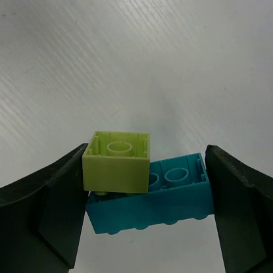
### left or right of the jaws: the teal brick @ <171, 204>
right

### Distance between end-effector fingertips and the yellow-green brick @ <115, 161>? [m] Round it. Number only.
0.03

